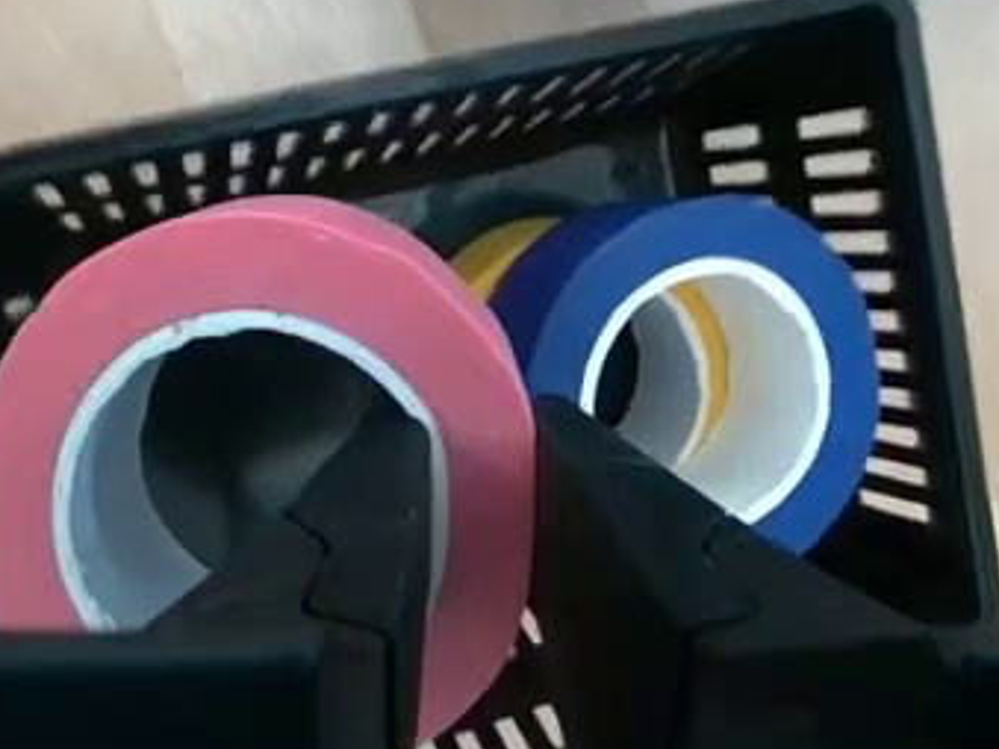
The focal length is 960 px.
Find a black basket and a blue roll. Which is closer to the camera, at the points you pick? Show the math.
Black basket: at (752, 98), depth ≈ 17.5 cm
Blue roll: at (779, 467), depth ≈ 15.2 cm
Depths: 15.2 < 17.5
Closer to the camera: blue roll
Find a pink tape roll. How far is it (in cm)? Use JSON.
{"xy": [287, 263], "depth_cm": 9.4}
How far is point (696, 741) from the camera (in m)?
0.060
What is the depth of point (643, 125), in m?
0.192
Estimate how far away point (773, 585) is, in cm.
6.4
